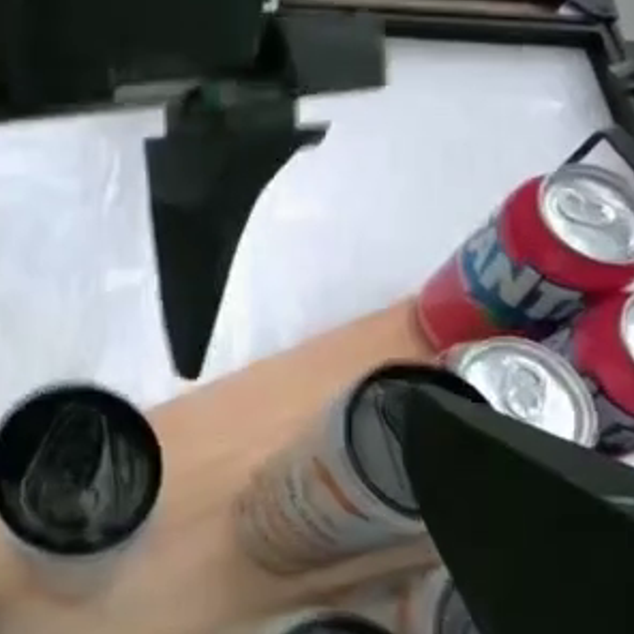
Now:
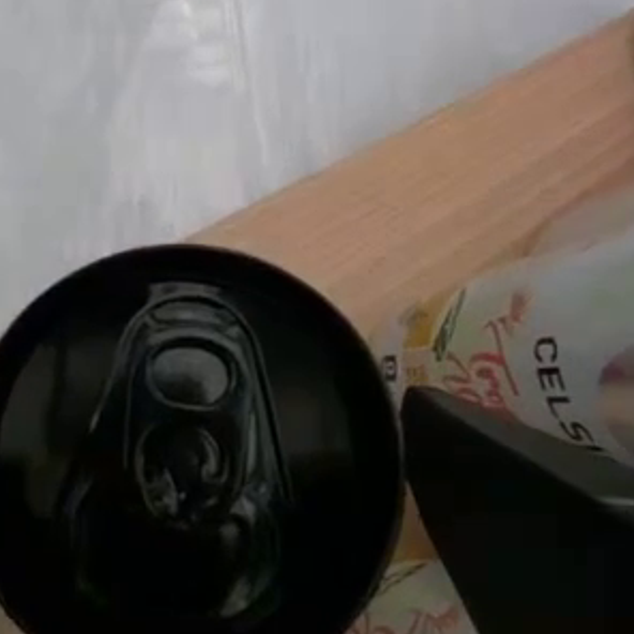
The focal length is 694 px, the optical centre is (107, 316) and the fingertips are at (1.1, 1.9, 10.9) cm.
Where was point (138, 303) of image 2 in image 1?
[59, 411]
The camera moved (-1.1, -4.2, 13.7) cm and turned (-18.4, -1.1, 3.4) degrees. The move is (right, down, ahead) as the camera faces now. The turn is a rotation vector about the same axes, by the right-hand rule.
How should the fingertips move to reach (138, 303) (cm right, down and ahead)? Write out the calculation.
In image 1: (59, 411)
Lens distortion: small
Corrected for the turn = (59, 411) rotated by (18.4, 1.1, -3.4) degrees = (71, 189)
Disparity in y = 189 - 303 = -114 px
Pixels from centre = 189 - 316 = -127 px
Depth = (focal length * move down - pixels from centre * move ahead) / disparity = (694 * (-4.2) - (-127) * 13.7) / (-114) = (-2914.8 - (-1739.9)) / (-114) = -1174.9 / (-114) = 10.3 cm
Right of the camera = (x - centre x) * depth / focal length = (138 - 107) * 10.3 / 694 = 0.5 cm
Down from the camera = (y - centre y) * depth / focal length = (303 - 316) * 10.3 / 694 = -0.2 cm
From the fingertips = (right, down, depth) - fingertips = (0.5, -0.2, 10.3) - (1.1, 1.9, 10.9) = (-0.6, -2.1, -0.6) cm
Would closing now pinch that exact spot? no
